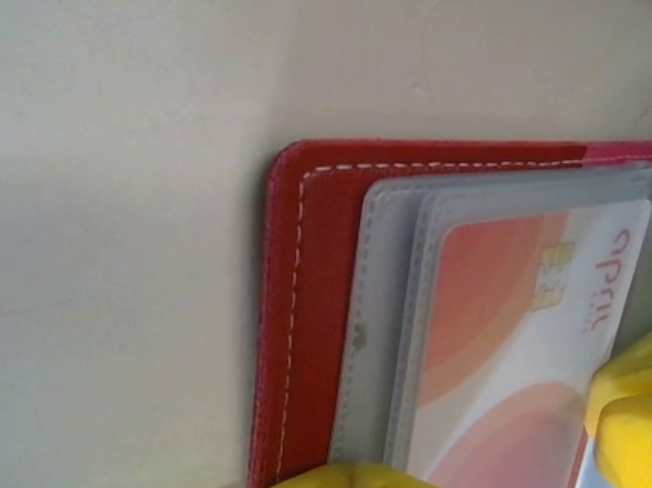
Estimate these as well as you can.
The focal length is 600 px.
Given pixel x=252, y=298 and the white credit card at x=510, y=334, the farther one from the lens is the white credit card at x=510, y=334.
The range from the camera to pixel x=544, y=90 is 9.8 centimeters.
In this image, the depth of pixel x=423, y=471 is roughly 9.9 centimeters.
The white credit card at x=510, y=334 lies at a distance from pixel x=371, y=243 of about 3.6 centimeters.
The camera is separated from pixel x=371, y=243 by 7.9 centimeters.
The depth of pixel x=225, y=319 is 7.7 centimeters.
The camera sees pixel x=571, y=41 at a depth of 9.8 centimeters.
